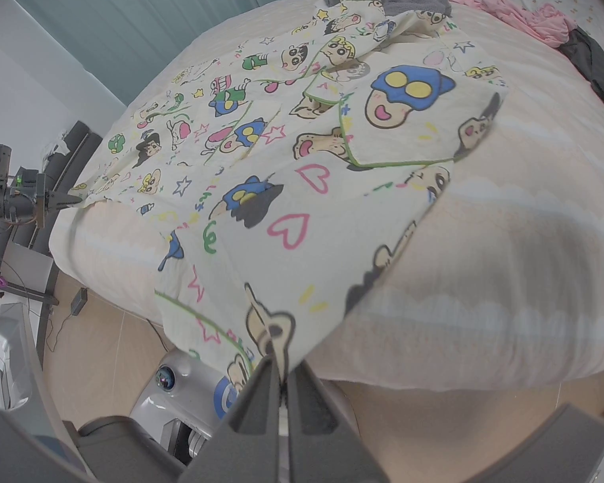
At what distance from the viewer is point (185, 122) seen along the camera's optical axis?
227mm

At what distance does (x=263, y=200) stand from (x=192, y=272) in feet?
0.24

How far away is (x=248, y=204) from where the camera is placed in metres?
0.13

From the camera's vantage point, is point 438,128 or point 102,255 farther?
point 102,255

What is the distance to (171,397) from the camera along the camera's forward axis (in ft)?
0.87

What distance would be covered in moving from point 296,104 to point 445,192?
146 mm

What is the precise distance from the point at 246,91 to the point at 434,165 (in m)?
0.22

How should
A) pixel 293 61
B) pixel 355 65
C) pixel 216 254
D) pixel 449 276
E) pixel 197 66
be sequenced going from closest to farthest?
pixel 449 276
pixel 216 254
pixel 355 65
pixel 293 61
pixel 197 66

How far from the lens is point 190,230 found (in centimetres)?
14.3

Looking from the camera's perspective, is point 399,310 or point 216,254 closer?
point 399,310

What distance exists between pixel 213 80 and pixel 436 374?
0.43m

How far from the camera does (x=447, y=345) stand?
0.289 ft

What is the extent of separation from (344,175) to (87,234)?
38.2 centimetres

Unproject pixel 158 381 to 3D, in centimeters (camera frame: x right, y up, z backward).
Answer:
(-25.6, -25.7, -27.1)

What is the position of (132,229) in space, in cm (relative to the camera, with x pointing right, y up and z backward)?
(-18.3, 1.5, -17.9)

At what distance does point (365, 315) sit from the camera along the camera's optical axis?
10.3 cm

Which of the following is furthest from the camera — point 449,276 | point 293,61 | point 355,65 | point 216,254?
point 293,61

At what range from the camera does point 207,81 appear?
0.909 ft

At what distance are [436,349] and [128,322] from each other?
3.402ft

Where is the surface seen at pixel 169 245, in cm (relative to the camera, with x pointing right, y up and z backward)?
(-10.8, -0.3, -14.7)

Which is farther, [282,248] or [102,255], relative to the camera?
[102,255]

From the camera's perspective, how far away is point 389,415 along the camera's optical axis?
0.39 metres

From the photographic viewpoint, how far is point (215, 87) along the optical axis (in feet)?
0.83
